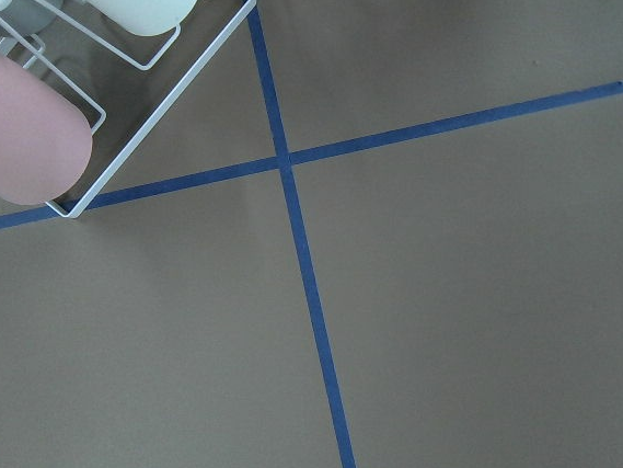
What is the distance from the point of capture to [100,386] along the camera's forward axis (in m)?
0.394

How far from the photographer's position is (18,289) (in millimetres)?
396

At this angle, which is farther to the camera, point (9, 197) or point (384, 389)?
point (384, 389)

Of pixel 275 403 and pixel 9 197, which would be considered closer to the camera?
pixel 9 197

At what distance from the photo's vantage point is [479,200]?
392 mm

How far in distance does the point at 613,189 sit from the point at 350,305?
219mm

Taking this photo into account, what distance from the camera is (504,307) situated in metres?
0.391

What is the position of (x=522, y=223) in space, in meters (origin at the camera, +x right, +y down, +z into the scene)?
(0.161, -0.008, 0.392)

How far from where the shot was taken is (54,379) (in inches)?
15.52

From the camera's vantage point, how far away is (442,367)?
1.282ft

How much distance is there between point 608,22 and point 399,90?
0.169 metres

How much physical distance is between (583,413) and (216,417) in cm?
27.8

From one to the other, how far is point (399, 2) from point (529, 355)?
289mm

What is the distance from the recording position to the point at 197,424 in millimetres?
392

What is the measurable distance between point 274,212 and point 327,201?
1.67 inches

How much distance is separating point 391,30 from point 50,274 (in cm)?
32.7

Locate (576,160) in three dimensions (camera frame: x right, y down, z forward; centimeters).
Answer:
(20.2, -5.6, 39.2)

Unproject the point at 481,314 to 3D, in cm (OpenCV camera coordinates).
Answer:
(12.9, 6.1, 39.1)

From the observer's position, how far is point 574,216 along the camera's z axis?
15.41 inches

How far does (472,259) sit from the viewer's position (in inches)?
15.42

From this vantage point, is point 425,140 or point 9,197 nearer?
point 9,197
